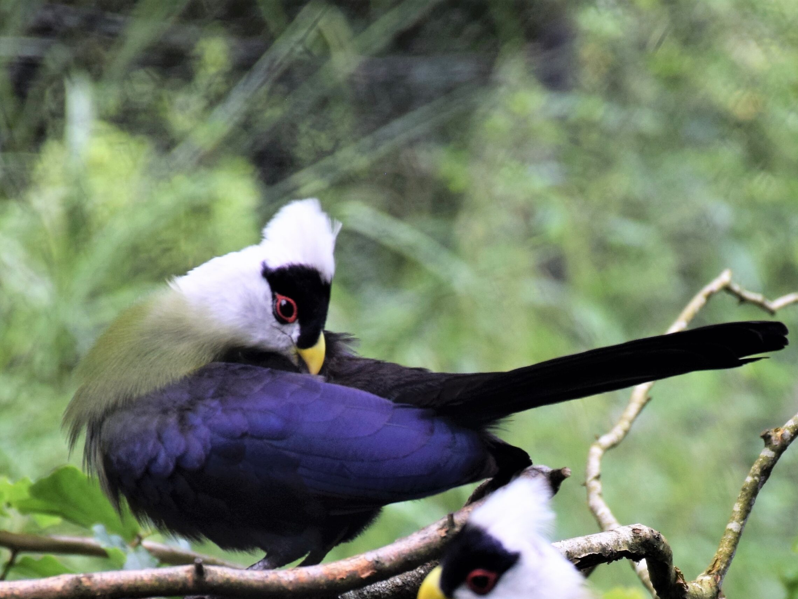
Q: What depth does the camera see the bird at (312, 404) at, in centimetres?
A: 68.4
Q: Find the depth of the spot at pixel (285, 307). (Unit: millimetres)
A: 775
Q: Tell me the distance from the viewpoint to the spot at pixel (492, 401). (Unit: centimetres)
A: 65.5
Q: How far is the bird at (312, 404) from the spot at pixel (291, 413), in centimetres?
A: 1.1
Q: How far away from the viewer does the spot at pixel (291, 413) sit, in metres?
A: 0.681
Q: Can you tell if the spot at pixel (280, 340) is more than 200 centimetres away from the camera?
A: no
